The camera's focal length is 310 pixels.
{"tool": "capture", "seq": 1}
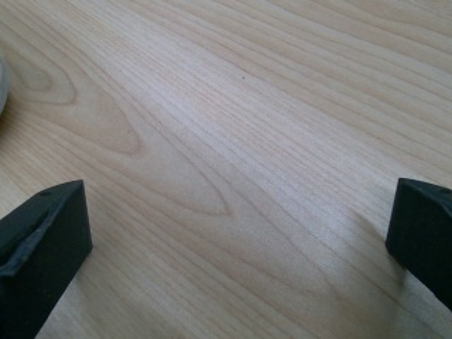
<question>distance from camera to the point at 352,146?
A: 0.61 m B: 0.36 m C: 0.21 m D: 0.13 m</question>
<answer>D</answer>
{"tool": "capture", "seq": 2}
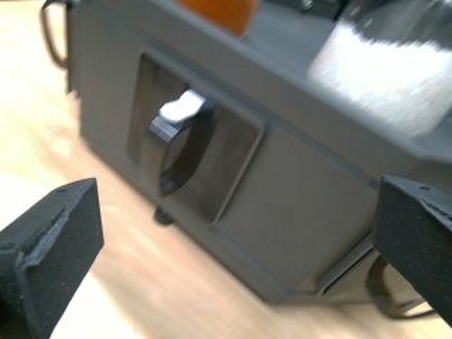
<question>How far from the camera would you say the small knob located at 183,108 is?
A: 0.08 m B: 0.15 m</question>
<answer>B</answer>
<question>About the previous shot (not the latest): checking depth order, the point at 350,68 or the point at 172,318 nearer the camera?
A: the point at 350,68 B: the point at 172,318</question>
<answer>B</answer>
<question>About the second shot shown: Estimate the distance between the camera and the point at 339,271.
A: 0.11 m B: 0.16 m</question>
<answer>B</answer>
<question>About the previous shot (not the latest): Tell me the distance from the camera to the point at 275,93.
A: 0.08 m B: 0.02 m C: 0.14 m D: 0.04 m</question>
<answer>C</answer>
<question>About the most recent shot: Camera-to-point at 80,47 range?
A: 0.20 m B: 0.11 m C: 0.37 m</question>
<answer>A</answer>
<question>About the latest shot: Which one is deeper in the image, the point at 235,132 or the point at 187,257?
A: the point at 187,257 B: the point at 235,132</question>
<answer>A</answer>
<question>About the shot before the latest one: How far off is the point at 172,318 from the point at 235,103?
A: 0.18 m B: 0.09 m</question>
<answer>B</answer>
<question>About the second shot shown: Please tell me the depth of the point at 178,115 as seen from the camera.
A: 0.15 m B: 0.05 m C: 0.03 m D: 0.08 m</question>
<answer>A</answer>
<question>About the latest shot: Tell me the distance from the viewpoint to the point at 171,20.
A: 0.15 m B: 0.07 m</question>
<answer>A</answer>
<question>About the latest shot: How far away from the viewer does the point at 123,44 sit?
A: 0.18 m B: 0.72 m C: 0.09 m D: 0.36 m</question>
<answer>A</answer>
